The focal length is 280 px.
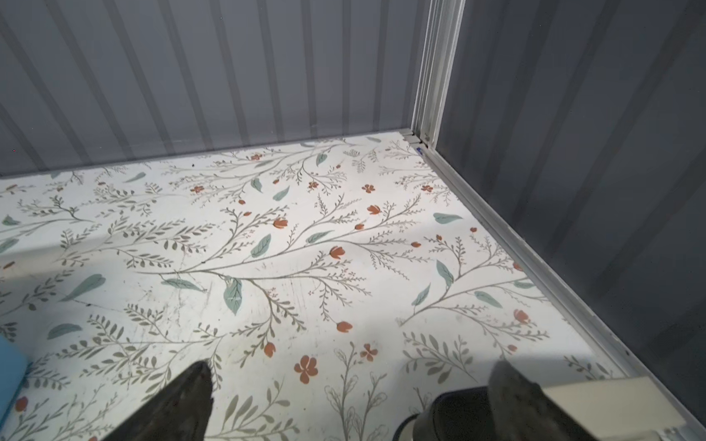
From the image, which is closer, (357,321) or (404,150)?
(357,321)

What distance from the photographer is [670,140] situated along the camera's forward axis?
0.206m

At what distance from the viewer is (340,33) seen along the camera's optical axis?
402 millimetres

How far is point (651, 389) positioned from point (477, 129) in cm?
32.3

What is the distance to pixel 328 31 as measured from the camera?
397 mm

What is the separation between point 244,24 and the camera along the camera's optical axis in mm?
366

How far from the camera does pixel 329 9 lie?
0.382 m

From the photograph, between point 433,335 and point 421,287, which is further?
point 421,287

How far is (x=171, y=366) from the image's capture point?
7.80 inches

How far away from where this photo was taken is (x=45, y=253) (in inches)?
10.62

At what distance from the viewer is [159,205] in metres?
0.325

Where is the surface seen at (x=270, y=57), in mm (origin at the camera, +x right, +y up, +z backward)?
(-118, 218, -397)

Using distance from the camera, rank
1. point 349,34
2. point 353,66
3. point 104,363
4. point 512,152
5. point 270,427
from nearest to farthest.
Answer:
1. point 270,427
2. point 104,363
3. point 512,152
4. point 349,34
5. point 353,66

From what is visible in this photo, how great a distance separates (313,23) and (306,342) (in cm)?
38.4

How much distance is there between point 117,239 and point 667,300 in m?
0.495

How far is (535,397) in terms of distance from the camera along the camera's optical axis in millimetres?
74

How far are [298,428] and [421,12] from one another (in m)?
0.494

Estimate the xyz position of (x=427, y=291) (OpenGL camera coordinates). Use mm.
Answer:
(65, -58, -247)

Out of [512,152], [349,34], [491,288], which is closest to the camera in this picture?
[491,288]

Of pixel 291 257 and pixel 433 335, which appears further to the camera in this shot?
pixel 291 257

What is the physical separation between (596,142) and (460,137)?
0.672 ft

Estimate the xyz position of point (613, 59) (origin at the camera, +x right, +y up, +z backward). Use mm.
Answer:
(214, 124, -230)

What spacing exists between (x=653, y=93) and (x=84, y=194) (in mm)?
567
